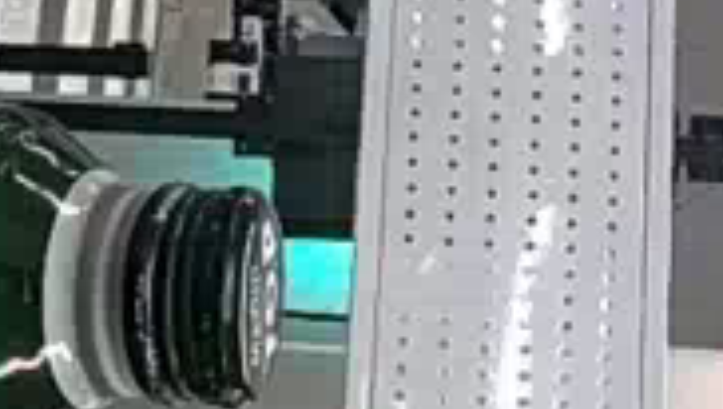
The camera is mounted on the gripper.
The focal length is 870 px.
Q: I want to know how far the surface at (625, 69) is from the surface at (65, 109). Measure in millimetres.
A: 1110
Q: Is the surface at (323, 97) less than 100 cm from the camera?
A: no
